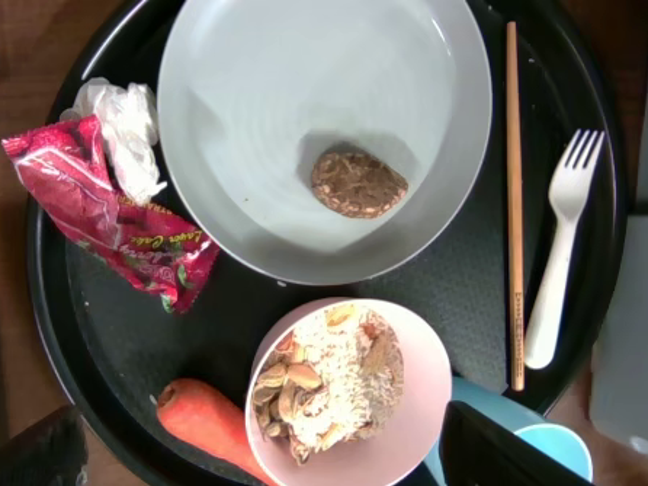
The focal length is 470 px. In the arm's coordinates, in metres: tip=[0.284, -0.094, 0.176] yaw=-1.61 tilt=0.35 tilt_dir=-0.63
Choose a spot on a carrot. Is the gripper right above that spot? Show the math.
Carrot: at (199, 416)
Where the gripper would land: (205, 269)
Gap right in the picture ≈ -0.005 m
Gap up in the picture ≈ -0.077 m
Picture right, in the arm's axes = (cos(yaw), sin(yaw)) = (cos(-1.61), sin(-1.61)) = (-0.039, -0.999)
Picture up, in the arm's axes = (-sin(yaw), cos(yaw)) = (0.999, -0.039)
Move = gap right × picture right + gap up × picture up = -0.005 × (-0.039, -0.999) + (-0.077) × (0.999, -0.039) = (-0.077, 0.008) m
New position = tip + move = (0.284, -0.094) + (-0.077, 0.008) = (0.207, -0.086) m
Distance to move = √((-0.077)² + 0.008²) = 0.077 m
Lined up (within 0.02 m)? 0.077 ≥ 0.02, so no
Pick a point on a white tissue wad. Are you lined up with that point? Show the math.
White tissue wad: at (122, 106)
Where the gripper would land: (205, 269)
Gap right in the picture ≈ -0.038 m
Gap up in the picture ≈ 0.083 m
Picture right, in the arm's axes = (cos(yaw), sin(yaw)) = (cos(-1.61), sin(-1.61)) = (-0.039, -0.999)
Picture up, in the arm's axes = (-sin(yaw), cos(yaw)) = (0.999, -0.039)
Move = gap right × picture right + gap up × picture up = -0.038 × (-0.039, -0.999) + 0.083 × (0.999, -0.039) = (0.084, 0.035) m
New position = tip + move = (0.284, -0.094) + (0.084, 0.035) = (0.368, -0.059) m
Distance to move = √(0.084² + 0.035²) = 0.091 m
Lined up (within 0.02 m)? 0.091 ≥ 0.02, so no
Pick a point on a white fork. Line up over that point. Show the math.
White fork: at (571, 182)
Where the gripper would land: (205, 269)
Gap right in the picture ≈ 0.236 m
Gap up in the picture ≈ 0.049 m
Picture right, in the arm's axes = (cos(yaw), sin(yaw)) = (cos(-1.61), sin(-1.61)) = (-0.039, -0.999)
Picture up, in the arm's axes = (-sin(yaw), cos(yaw)) = (0.999, -0.039)
Move = gap right × picture right + gap up × picture up = 0.236 × (-0.039, -0.999) + 0.049 × (0.999, -0.039) = (0.040, -0.238) m
New position = tip + move = (0.284, -0.094) + (0.040, -0.238) = (0.324, -0.332) m
Distance to move = √(0.040² + (-0.238)²) = 0.241 m
Lined up to begin with (within 0.02 m)? 0.241 ≥ 0.02, so no
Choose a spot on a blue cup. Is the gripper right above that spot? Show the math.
Blue cup: at (551, 437)
Where the gripper would land: (205, 269)
Gap right in the picture ≈ 0.184 m
Gap up in the picture ≈ -0.089 m
Picture right, in the arm's axes = (cos(yaw), sin(yaw)) = (cos(-1.61), sin(-1.61)) = (-0.039, -0.999)
Picture up, in the arm's axes = (-sin(yaw), cos(yaw)) = (0.999, -0.039)
Move = gap right × picture right + gap up × picture up = 0.184 × (-0.039, -0.999) + (-0.089) × (0.999, -0.039) = (-0.096, -0.180) m
New position = tip + move = (0.284, -0.094) + (-0.096, -0.180) = (0.188, -0.274) m
Distance to move = √((-0.096)² + (-0.180)²) = 0.204 m
Lined up (within 0.02 m)? 0.204 ≥ 0.02, so no
